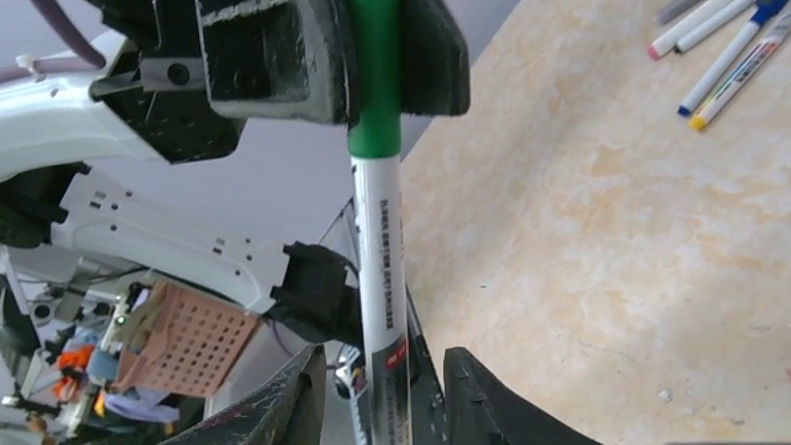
Q1. how far to the pen at (786, 24) from the fingertips
A1. roughly 364 millimeters

